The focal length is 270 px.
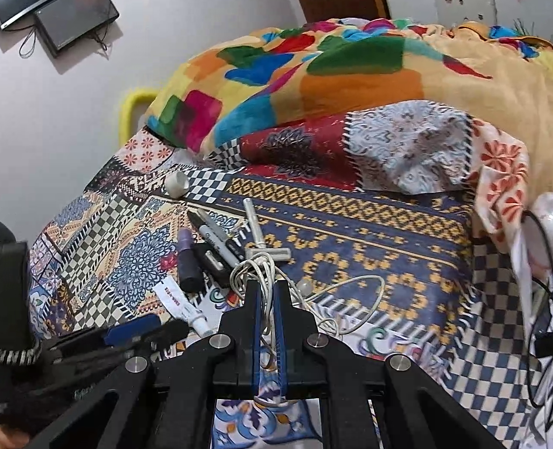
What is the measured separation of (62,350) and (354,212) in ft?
0.956

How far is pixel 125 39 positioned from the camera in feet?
3.230

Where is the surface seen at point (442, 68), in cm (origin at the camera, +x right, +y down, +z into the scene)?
(24.1, -22.1, 27.6)

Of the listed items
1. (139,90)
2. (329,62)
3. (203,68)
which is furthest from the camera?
(139,90)

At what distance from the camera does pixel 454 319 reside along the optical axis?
0.636 feet

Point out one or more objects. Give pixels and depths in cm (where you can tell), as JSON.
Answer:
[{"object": "razor", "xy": [259, 231], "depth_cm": 27.7}, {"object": "tangled white cable", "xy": [265, 279]}, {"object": "bed", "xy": [377, 248], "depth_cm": 22.6}]

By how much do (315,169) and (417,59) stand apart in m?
0.245

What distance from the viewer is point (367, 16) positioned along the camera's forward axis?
177.5 cm

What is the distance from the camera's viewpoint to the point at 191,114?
60.4 centimetres

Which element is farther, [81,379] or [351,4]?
[351,4]

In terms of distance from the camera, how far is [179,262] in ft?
0.890

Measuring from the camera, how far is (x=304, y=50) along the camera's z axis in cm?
61.4

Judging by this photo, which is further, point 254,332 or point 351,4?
point 351,4

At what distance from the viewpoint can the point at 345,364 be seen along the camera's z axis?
70 mm

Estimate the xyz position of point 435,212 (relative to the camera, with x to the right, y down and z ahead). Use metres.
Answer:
(0.155, -0.011, 0.224)

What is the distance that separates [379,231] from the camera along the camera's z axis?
23.6 centimetres

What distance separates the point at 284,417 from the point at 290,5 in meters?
2.987

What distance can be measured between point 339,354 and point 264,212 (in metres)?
0.238
